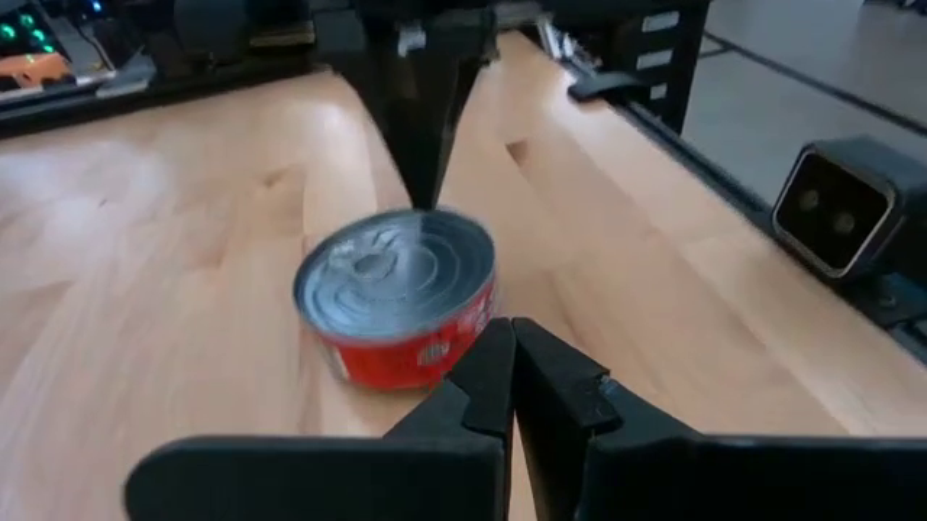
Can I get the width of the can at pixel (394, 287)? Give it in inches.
roughly 3.1 in
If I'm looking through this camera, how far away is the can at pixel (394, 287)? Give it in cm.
About 18.7 cm.
